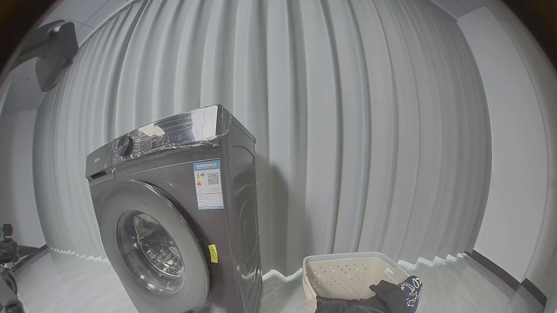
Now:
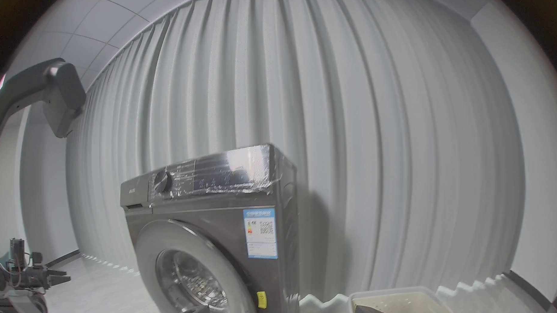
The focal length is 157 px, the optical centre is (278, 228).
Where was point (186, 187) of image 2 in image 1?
[145, 147]
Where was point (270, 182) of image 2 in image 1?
[215, 136]
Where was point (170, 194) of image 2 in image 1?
[130, 156]
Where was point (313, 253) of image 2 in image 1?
[275, 226]
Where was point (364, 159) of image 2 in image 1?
[323, 135]
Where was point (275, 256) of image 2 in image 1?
[222, 206]
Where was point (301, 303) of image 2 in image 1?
[265, 277]
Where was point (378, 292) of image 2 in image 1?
[332, 255]
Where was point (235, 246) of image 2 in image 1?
[187, 200]
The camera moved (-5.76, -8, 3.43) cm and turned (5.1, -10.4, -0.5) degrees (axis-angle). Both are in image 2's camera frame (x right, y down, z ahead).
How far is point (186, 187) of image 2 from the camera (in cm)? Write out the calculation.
Same point in image 1: (145, 147)
Lens distortion: too large to triangulate
Depth by eye: about 33.2 cm
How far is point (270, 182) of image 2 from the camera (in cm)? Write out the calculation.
Same point in image 1: (215, 136)
Lens distortion: too large to triangulate
Depth by eye: about 28.7 cm
